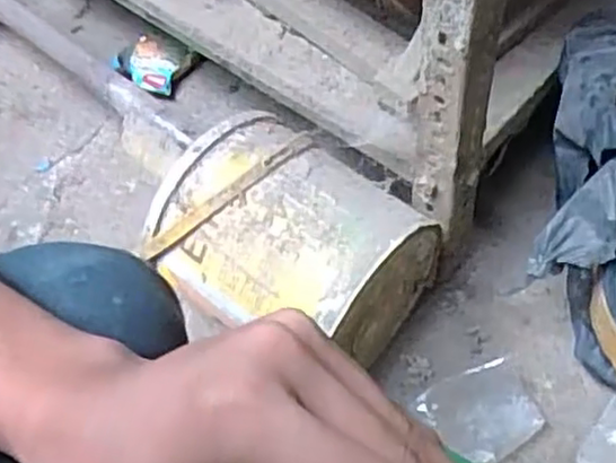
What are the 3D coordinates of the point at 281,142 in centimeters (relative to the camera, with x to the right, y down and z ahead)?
(-2.2, -7.6, 64.0)

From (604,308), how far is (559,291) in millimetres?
137

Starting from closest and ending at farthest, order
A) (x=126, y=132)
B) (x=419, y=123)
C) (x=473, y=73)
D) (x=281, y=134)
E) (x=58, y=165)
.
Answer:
(x=473, y=73), (x=419, y=123), (x=281, y=134), (x=126, y=132), (x=58, y=165)

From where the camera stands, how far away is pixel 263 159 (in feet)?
2.049

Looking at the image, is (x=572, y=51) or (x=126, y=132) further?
(x=126, y=132)

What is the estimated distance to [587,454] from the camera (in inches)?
25.40

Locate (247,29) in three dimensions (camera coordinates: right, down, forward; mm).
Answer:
(-61, -206, 755)

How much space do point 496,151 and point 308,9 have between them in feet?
0.723

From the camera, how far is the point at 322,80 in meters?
0.683

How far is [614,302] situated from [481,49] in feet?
0.754

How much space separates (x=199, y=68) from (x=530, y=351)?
0.509 metres

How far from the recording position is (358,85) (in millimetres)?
680

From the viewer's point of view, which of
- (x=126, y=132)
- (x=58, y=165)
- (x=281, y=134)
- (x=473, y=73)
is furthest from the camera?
(x=58, y=165)

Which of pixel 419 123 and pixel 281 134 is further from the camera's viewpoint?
pixel 281 134

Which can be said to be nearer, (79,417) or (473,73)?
(79,417)

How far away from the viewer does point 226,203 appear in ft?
1.979

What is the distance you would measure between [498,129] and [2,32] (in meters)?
0.693

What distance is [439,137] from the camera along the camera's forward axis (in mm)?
583

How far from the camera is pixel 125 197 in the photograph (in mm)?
831

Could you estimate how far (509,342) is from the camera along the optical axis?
27.66 inches

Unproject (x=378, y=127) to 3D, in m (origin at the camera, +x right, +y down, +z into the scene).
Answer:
(0.061, -0.090, 0.641)

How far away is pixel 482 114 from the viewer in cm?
58.3

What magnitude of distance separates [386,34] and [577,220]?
9.41 inches
